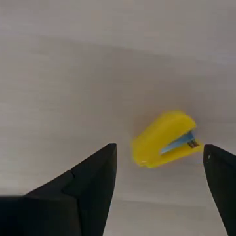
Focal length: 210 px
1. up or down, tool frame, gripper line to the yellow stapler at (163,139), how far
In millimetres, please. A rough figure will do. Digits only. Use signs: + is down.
-3
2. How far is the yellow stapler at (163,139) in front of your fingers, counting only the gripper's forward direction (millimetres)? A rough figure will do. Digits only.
10
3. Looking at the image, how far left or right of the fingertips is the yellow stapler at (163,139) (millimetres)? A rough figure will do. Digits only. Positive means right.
+1
